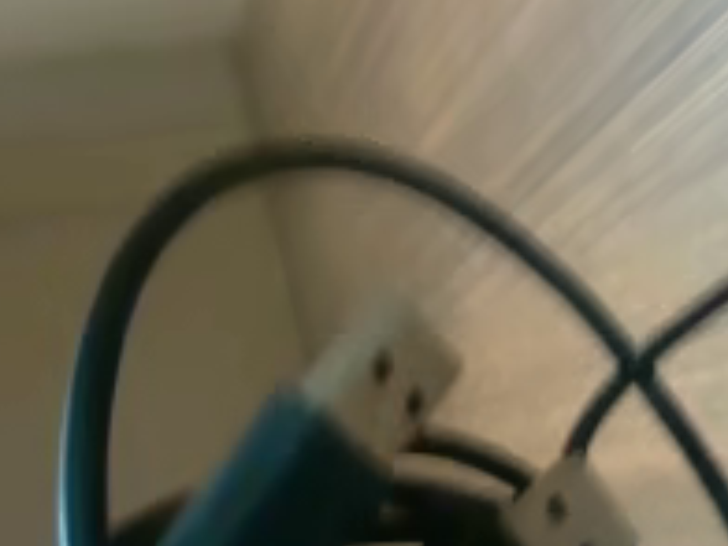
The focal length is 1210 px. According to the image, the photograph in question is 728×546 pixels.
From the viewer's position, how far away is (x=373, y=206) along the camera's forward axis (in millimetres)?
725

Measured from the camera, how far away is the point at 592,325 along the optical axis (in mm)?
459

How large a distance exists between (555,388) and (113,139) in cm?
48.7

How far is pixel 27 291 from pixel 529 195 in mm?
468

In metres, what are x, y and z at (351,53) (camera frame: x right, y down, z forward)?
(-0.005, -0.124, 0.711)

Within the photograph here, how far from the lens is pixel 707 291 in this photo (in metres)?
0.41

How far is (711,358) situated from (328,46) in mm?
390

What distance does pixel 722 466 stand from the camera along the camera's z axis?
42.0cm

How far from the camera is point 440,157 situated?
615 millimetres

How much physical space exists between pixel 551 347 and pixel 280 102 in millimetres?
391

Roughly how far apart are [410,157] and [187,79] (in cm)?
33.8

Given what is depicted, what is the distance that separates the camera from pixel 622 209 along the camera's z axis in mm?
457

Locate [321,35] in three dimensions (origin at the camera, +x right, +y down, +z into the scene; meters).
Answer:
(-0.023, -0.142, 0.753)

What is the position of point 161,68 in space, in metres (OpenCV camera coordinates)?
(-0.146, -0.149, 0.940)

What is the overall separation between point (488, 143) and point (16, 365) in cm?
44.6

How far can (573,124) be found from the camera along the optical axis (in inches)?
18.92

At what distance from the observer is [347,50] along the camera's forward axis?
71.6 centimetres

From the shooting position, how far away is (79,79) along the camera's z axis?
36.36 inches
